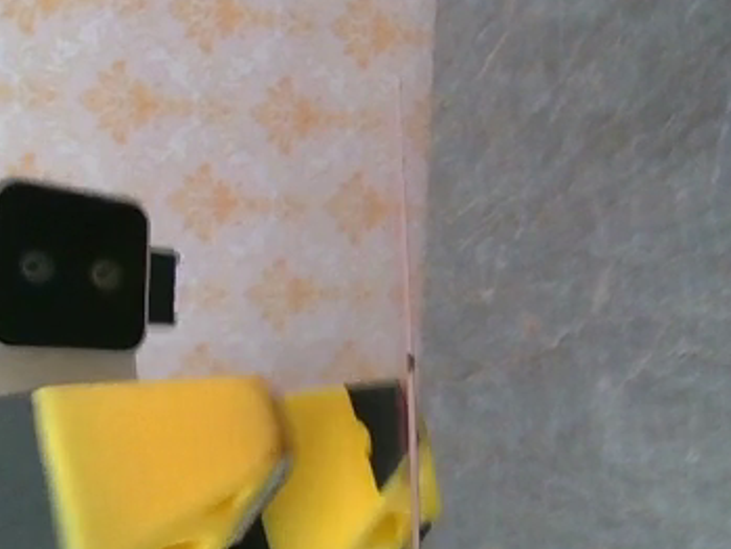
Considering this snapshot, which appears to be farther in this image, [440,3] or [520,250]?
[440,3]

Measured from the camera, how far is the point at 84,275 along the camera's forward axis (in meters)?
0.21

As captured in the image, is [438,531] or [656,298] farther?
[438,531]

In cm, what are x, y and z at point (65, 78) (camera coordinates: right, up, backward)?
(-21.1, 13.8, -60.1)

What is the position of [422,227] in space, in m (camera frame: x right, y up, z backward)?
(0.045, 0.036, -0.634)

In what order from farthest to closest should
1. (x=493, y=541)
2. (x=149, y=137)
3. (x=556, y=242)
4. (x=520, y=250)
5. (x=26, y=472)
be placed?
(x=149, y=137), (x=493, y=541), (x=520, y=250), (x=556, y=242), (x=26, y=472)

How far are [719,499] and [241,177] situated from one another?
17.06 inches

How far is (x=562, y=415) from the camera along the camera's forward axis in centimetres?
42.9

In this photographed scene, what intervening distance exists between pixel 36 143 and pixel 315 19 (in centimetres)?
22.3

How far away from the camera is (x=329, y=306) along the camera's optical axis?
0.67m

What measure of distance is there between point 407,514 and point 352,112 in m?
0.52

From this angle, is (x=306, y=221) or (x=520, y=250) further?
(x=306, y=221)

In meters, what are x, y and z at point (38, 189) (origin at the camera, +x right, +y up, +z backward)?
(-0.080, 0.021, -0.210)

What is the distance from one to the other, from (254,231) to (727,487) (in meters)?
0.42

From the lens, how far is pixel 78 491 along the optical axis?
0.416 feet

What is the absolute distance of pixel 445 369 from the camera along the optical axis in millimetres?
585

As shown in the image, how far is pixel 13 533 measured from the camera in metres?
0.14

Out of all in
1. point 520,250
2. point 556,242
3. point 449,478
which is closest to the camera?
point 556,242

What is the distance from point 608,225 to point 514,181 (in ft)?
0.34

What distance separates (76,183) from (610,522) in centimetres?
43.7

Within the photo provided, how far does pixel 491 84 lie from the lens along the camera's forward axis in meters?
0.51

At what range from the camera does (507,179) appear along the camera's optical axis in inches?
19.45

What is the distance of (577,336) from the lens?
16.36 inches
